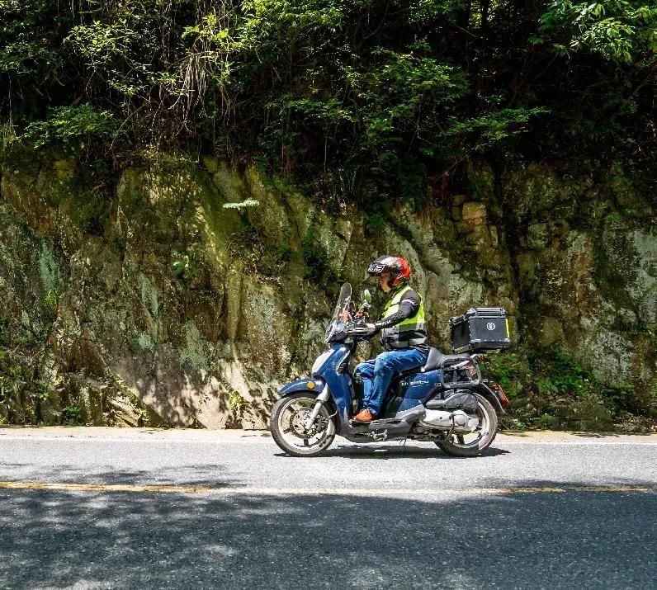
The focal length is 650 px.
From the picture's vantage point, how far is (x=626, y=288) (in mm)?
10898

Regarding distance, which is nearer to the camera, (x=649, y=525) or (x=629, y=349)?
(x=649, y=525)

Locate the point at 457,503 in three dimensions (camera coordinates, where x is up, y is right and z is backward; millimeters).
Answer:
(-1574, 973, -4891)

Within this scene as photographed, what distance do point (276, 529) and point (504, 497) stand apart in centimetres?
198

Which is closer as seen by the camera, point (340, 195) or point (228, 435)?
point (228, 435)

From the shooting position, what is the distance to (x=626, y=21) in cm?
909

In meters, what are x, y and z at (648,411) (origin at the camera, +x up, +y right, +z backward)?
(-1.80, 4.96, -10.05)

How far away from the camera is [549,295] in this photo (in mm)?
11172

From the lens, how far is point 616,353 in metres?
10.5

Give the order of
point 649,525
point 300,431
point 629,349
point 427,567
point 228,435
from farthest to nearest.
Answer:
point 629,349 > point 228,435 > point 300,431 > point 649,525 > point 427,567

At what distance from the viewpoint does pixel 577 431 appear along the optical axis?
9375 millimetres

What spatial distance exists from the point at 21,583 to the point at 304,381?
3968mm

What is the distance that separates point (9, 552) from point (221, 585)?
4.39 feet

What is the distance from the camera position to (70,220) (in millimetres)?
11070

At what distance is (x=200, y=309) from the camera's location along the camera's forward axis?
10.4 meters

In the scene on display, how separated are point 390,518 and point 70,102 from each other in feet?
33.7

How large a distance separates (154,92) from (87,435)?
20.9 ft

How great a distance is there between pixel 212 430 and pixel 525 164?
23.5 ft

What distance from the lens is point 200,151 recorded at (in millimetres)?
11461

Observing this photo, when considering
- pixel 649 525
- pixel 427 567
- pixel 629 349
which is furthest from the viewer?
pixel 629 349

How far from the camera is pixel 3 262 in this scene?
1080cm

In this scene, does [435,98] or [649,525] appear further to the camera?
[435,98]

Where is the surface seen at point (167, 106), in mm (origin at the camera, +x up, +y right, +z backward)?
(3332, -2857, -11492)
